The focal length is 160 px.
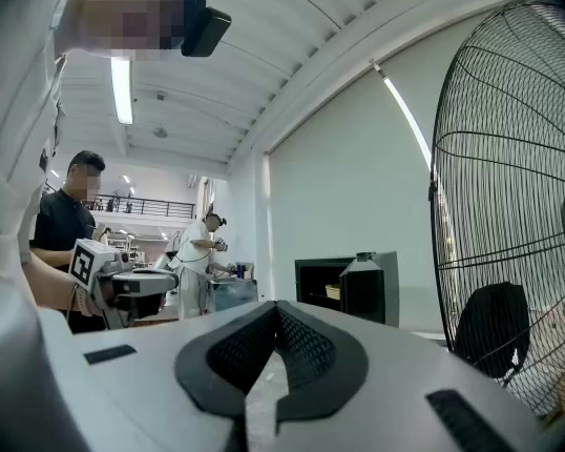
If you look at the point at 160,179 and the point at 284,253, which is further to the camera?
the point at 160,179

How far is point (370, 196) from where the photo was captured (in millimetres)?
1078

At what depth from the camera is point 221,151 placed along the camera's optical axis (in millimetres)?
2603

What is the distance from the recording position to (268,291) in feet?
6.243

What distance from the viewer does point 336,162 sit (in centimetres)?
132.0

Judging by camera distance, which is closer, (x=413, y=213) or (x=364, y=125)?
(x=413, y=213)

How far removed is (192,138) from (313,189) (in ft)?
6.997

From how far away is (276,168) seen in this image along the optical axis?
6.800ft

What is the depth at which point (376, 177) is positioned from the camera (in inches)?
40.77

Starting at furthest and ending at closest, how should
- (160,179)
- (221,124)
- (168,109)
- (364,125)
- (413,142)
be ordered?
(160,179) → (221,124) → (168,109) → (364,125) → (413,142)

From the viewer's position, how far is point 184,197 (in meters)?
5.885

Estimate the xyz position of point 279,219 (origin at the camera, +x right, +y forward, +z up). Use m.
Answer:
(-0.033, 1.967, 0.086)

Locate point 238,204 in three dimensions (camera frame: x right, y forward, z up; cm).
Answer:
(-70.8, 250.0, 35.1)

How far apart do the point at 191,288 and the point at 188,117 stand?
2.192m

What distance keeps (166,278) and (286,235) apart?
1663mm

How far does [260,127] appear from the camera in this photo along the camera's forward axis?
194.9cm

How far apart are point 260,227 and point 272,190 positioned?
1.740 ft

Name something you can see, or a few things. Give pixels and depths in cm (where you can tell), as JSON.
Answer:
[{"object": "large floor fan", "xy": [531, 205]}, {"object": "container", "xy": [334, 290], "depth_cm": 62.5}]
